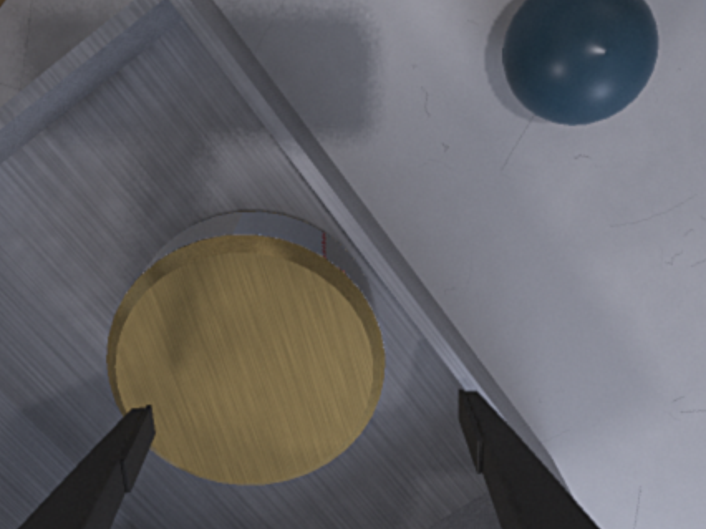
which farther the ball near <580, 48> or the tray near <38, 282> ... The tray
depth reading for the can near <249, 349> ... 19.1 cm
the spot at <590, 141> depth ... 21.3 cm
the spot at <390, 62> camera depth ... 20.1 cm
nearer the camera, the spot at <580, 47> or the spot at <17, 279> ... The spot at <580, 47>
